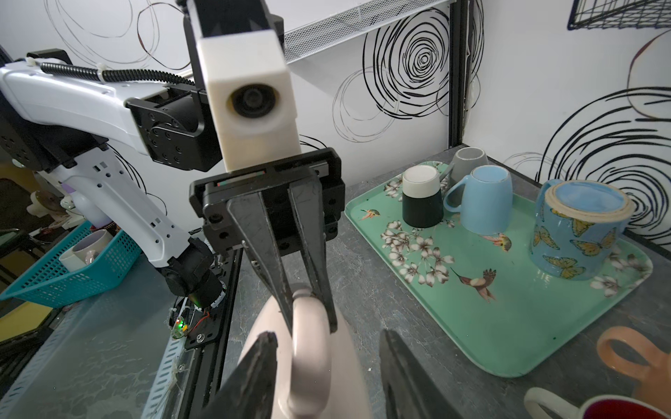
**Question:** Along the approach direction, how far must the gripper still advance to reach the butterfly mug seen at x=583, y=210?
[A] 20.2 centimeters
[B] 36.1 centimeters
**Answer:** A

**Question:** What distance lies between the light blue mug seen at x=485, y=207 and the tips of the gripper?
[A] 27.6 centimeters
[B] 44.0 centimeters
[C] 70.2 centimeters
**Answer:** B

**Question:** Quick check: fingertips to the green flowered tray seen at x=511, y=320, along the approach axis, how far?
[A] 9.5 centimeters
[B] 5.4 centimeters
[C] 16.6 centimeters
[D] 29.0 centimeters
**Answer:** C

**Question:** left or right for the green flowered tray
[A] left
[B] right
**Answer:** B

**Question:** Looking at the image, how far left or right of the fingertips is the butterfly mug seen at x=583, y=210?
[A] right: 33.1 centimeters
[B] left: 33.1 centimeters
**Answer:** A

